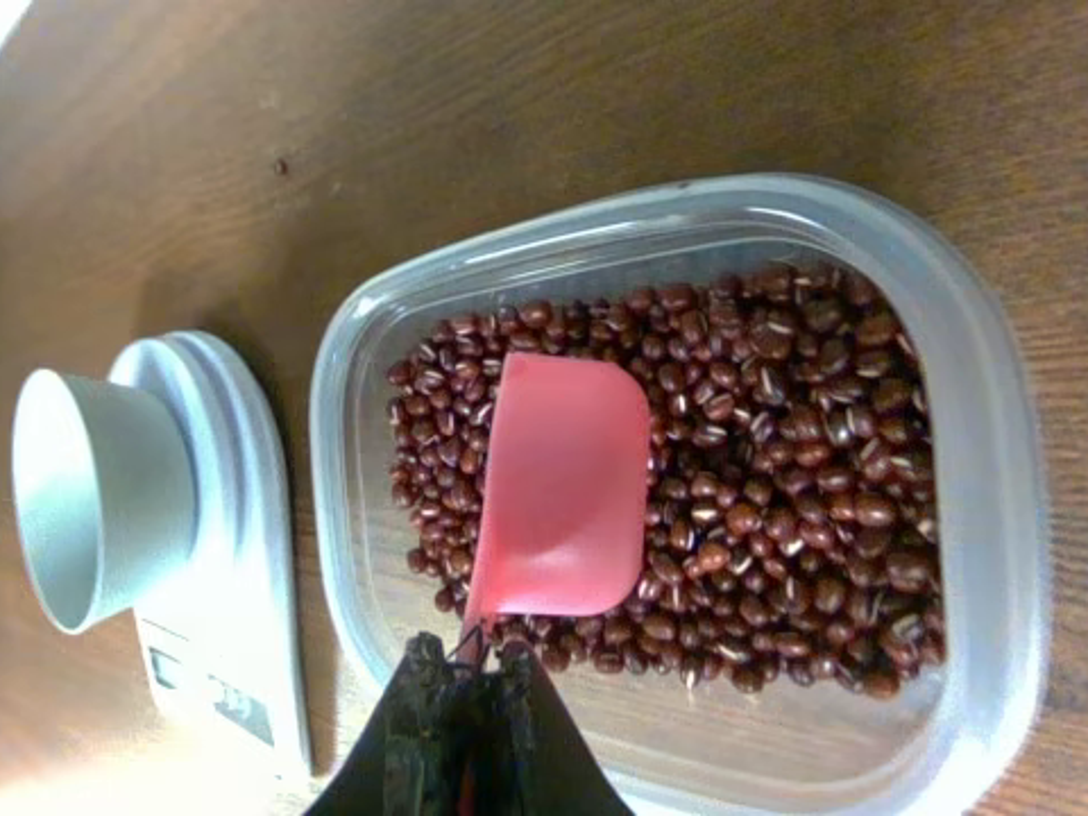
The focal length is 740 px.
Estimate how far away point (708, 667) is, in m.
0.170
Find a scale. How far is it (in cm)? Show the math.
Pixel: (216, 613)
Endpoints: (187, 331), (229, 727)
Apparent span = sqrt((229 - 187)**2 + (727 - 331)**2) = 398 px
Real span ~ 20.2 cm
Distance = focal length * real span / apparent span = 740 * 20.2 / 398 = 37.6 cm
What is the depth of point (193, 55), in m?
0.397
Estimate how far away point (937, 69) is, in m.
0.163
